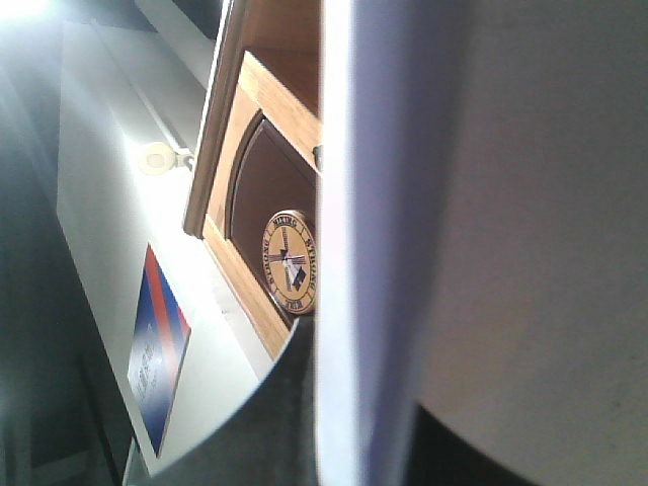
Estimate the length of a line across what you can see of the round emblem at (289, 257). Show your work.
Physical size ≈ 15.5 cm
Edge pixels: (289, 211), (289, 312)
Size in the image = 312 - 211 = 101 px
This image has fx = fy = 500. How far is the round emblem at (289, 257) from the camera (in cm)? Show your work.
Depth = focal length · physical size / size in the image = 500 · 15.5 / 101 = 76.7 cm
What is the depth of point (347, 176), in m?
0.070
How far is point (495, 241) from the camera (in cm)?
30.3
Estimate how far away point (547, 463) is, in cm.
35.6
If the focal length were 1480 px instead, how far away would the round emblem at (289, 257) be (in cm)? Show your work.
Depth = focal length · physical size / size in the image = 1480 · 15.5 / 101 = 227.1 cm
